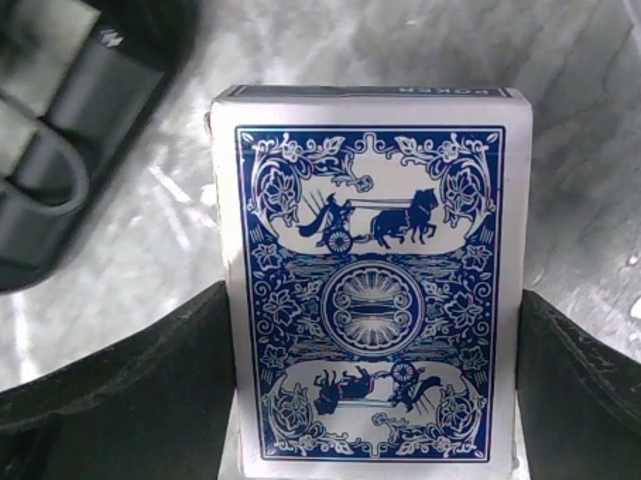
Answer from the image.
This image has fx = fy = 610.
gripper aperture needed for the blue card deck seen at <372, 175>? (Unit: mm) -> 63 mm
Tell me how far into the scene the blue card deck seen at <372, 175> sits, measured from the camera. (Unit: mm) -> 124 mm
